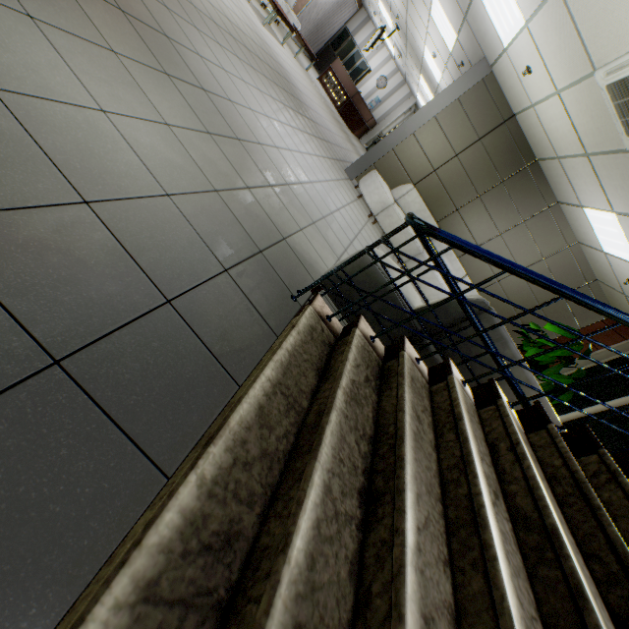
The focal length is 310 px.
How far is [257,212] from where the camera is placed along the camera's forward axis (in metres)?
2.52

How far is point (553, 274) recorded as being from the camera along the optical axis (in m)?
7.18

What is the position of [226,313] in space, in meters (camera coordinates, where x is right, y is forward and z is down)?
(-0.46, 1.64, -0.01)

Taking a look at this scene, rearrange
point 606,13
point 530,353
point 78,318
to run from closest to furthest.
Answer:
point 78,318, point 606,13, point 530,353

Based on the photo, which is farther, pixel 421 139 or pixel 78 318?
pixel 421 139

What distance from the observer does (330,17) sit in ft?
46.7

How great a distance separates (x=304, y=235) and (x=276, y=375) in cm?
201

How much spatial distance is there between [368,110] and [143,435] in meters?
16.8

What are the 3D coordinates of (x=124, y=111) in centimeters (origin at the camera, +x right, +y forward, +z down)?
(-107, 176, -114)

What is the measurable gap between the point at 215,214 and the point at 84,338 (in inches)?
48.2

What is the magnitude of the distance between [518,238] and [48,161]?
819 centimetres

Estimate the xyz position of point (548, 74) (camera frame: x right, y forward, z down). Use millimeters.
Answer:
(3313, 4445, -3396)

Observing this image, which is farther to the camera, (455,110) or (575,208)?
(455,110)

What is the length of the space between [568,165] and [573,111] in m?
1.23

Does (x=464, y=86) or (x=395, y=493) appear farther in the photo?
(x=464, y=86)

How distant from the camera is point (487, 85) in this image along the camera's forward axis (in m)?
6.16

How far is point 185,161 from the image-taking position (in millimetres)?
2020

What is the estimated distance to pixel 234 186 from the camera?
2414 millimetres

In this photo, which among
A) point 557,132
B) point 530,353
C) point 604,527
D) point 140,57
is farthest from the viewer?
point 530,353

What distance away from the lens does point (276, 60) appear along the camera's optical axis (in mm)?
7199

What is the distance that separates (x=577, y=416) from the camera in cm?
591

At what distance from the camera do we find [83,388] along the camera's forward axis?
950mm

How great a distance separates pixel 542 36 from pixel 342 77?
12.0m
